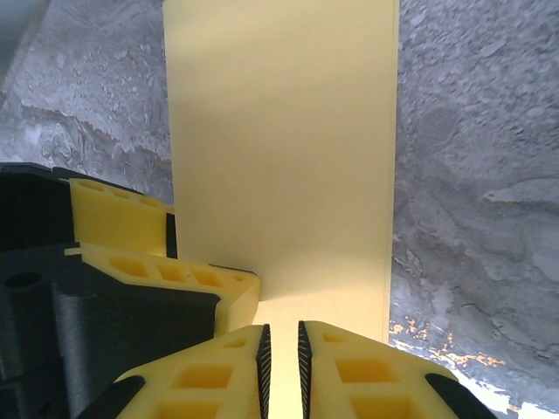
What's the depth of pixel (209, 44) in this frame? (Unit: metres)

0.134 m

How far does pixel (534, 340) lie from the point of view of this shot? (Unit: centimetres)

9.1 cm

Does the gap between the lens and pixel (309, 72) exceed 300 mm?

No

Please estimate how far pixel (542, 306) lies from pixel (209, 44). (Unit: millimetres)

141 mm

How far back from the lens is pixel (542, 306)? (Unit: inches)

3.5 in

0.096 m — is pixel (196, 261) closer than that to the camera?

No

